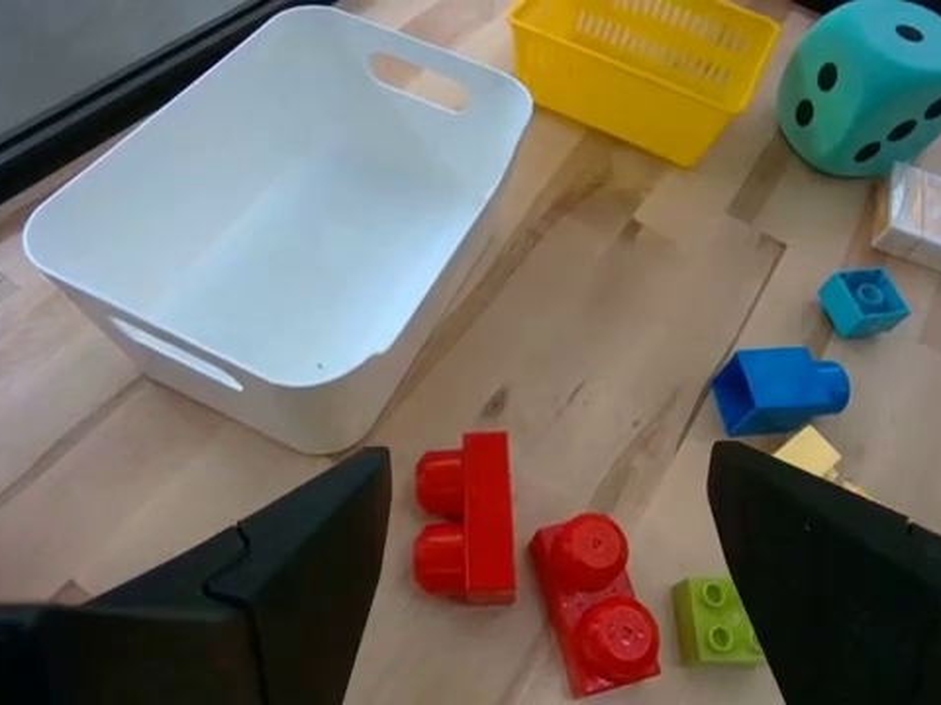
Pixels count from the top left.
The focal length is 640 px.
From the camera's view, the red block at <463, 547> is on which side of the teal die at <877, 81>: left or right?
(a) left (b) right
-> (a) left
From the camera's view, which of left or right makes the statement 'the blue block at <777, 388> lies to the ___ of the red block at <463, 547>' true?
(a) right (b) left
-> (a) right
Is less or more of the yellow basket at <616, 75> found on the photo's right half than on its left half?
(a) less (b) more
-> (b) more
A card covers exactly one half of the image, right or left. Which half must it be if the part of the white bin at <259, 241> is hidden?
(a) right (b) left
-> (b) left
